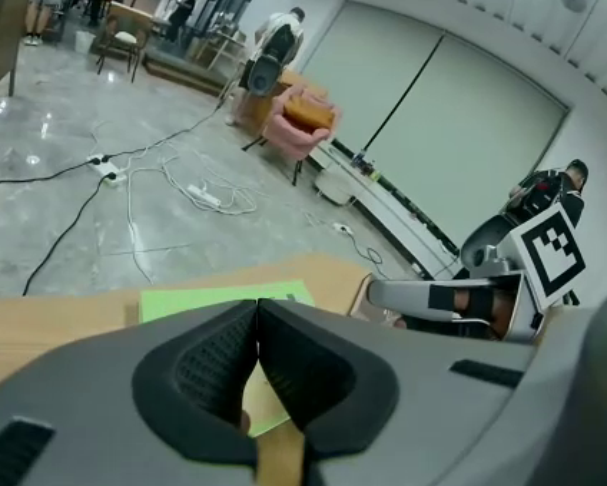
In camera coordinates, point [98, 66] has a depth of 1.25 m.
Measured from the camera, point [437, 296] is 0.18 m away.
From point [441, 70] to point [98, 66] it is 4.38 m.
Point [418, 50] sits 2.24 m from the camera.
Point [441, 70] lies at roughly 2.19 m from the camera.
Taking depth into account, point [418, 50] and point [282, 126] are 2.45 m apart.
